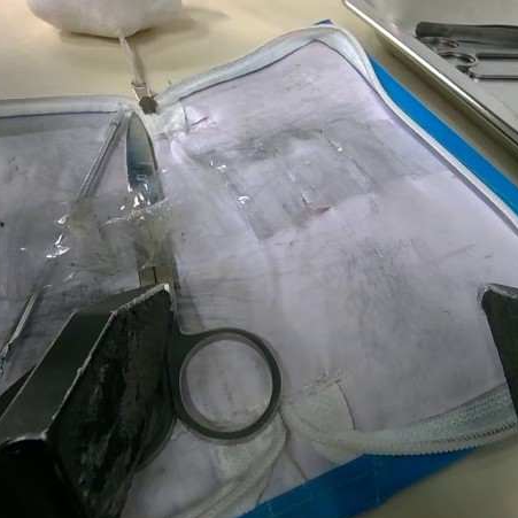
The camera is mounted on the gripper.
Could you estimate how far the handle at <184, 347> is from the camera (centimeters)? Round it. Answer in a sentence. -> I'd say 10 cm.
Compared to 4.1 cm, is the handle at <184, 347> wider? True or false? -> False
